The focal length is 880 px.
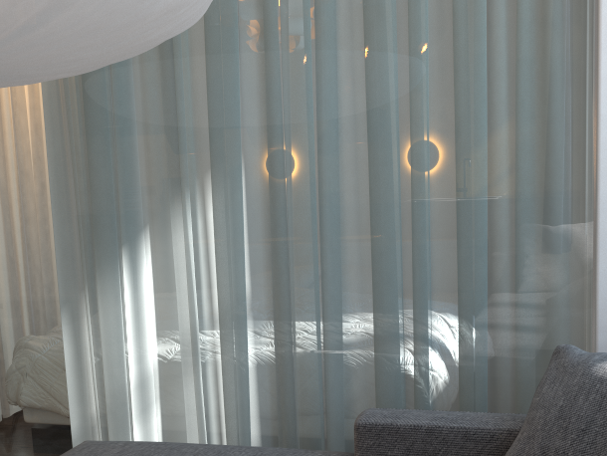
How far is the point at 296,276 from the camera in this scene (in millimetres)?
2725

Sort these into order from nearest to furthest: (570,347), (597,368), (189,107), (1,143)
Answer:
(597,368) < (570,347) < (189,107) < (1,143)

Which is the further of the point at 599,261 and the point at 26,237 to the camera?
the point at 26,237

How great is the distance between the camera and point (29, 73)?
5.93ft

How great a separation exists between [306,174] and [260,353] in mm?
585

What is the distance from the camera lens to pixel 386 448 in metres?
2.30

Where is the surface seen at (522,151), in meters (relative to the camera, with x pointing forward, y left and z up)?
(2.51, -0.61, 0.21)

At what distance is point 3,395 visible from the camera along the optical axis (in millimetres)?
3079

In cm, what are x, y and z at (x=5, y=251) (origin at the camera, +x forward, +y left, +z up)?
(303, 104, -8)

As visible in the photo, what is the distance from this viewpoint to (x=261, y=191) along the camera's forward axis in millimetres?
2737

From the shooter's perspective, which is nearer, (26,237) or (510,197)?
(510,197)

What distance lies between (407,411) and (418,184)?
660mm

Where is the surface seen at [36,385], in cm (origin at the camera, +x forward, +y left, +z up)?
(304, 95, -56)

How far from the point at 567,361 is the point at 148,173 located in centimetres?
142

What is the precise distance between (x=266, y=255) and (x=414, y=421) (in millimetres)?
740

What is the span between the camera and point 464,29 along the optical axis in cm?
253

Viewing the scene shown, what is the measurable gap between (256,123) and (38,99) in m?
0.77

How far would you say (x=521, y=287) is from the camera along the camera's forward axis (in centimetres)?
253

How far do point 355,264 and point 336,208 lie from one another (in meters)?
0.18

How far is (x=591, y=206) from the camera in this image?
2.46 m

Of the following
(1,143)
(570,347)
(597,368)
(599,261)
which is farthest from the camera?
(1,143)

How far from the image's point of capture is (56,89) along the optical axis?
9.57 ft

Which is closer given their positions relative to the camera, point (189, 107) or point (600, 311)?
point (600, 311)
